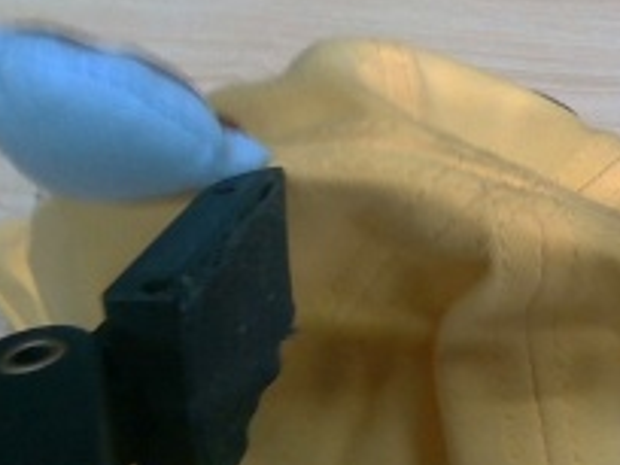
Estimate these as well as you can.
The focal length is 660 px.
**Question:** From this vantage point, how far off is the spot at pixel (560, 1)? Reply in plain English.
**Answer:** It's about 27.9 cm away.

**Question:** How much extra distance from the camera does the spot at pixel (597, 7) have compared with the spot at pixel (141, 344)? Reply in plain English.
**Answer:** That's about 20.5 cm.

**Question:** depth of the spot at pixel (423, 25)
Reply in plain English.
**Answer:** 27.3 cm from the camera.

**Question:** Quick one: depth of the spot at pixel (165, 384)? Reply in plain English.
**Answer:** The camera is 7.4 cm from the spot at pixel (165, 384).

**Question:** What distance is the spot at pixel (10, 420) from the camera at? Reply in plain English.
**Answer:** Maybe 6.5 cm.

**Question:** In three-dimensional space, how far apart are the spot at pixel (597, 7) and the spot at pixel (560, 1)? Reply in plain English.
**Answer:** I'd say 1.8 cm.

